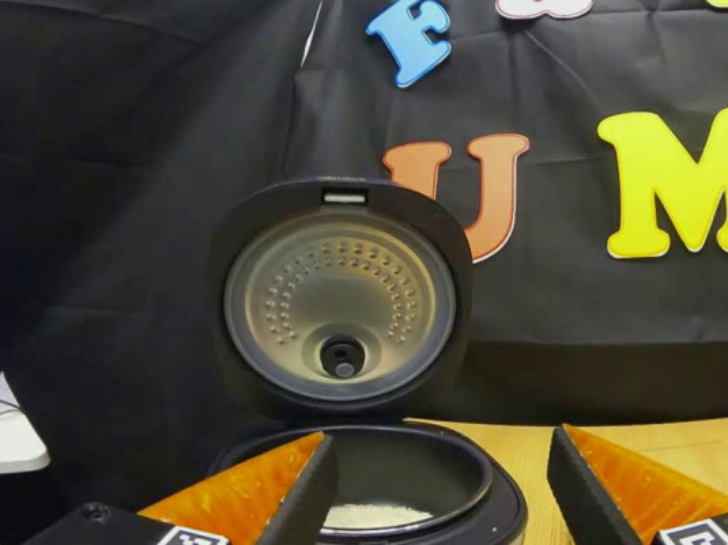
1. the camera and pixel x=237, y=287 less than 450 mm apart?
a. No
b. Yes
b
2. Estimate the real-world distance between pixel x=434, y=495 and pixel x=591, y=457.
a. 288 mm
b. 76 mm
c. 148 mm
a
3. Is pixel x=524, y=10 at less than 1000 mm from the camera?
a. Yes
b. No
a
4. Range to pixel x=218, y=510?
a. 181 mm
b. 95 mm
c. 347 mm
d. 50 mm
b
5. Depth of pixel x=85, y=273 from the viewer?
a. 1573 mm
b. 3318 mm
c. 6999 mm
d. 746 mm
d
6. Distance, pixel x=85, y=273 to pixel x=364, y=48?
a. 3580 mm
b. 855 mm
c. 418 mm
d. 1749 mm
b
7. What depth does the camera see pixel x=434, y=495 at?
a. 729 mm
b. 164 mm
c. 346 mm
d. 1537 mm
c
